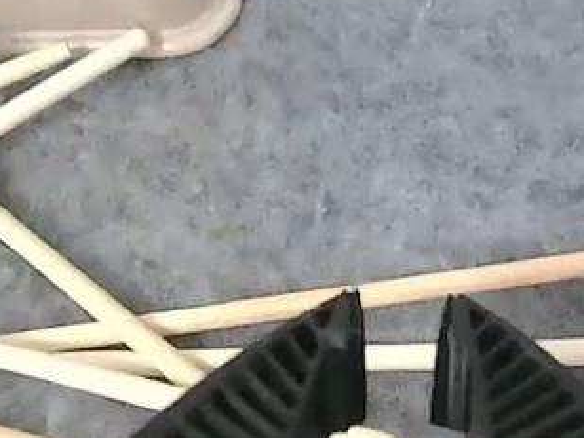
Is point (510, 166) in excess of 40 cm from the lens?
no
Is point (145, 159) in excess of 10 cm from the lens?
yes
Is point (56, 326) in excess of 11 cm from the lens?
yes
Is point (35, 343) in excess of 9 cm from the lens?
yes
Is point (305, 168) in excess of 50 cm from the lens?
no
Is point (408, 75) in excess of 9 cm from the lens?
yes
